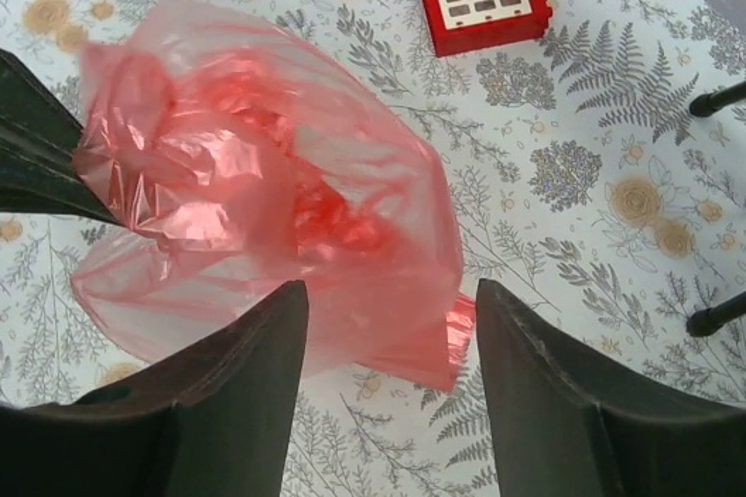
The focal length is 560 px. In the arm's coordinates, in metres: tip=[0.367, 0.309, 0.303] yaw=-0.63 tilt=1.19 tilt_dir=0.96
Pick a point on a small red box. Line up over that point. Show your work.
Small red box: pixel (490, 3)
Spot straight below the gripper: (415, 363)
Gap right in the picture: about 0.068 m
Gap up in the picture: about 0.289 m
Picture right, in the arm's axes = (cos(yaw), sin(yaw)) = (cos(-0.63), sin(-0.63)) = (0.808, -0.589)
Picture up, in the arm's axes = (-sin(yaw), cos(yaw)) = (0.589, 0.808)
Move = gap right * picture right + gap up * picture up = 0.068 * (0.808, -0.589) + 0.289 * (0.589, 0.808) = (0.225, 0.193) m
New position = tip + move = (0.367, 0.309) + (0.225, 0.193) = (0.592, 0.502) m
Distance to move = sqrt(0.225^2 + 0.193^2) = 0.296 m
Lined up to begin with (within 0.02 m)? 0.296 >= 0.02, so no
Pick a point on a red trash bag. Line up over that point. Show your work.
Red trash bag: pixel (252, 168)
Spot straight below the gripper: (415, 363)
Gap right in the picture: about -0.038 m
Gap up in the picture: about 0.033 m
Picture right, in the arm's axes = (cos(yaw), sin(yaw)) = (cos(-0.63), sin(-0.63)) = (0.808, -0.589)
Picture up, in the arm's axes = (-sin(yaw), cos(yaw)) = (0.589, 0.808)
Move = gap right * picture right + gap up * picture up = -0.038 * (0.808, -0.589) + 0.033 * (0.589, 0.808) = (-0.011, 0.049) m
New position = tip + move = (0.367, 0.309) + (-0.011, 0.049) = (0.356, 0.358) m
Distance to move = sqrt((-0.011)^2 + 0.049^2) = 0.050 m
Lined up to begin with (within 0.02 m)? 0.050 >= 0.02, so no
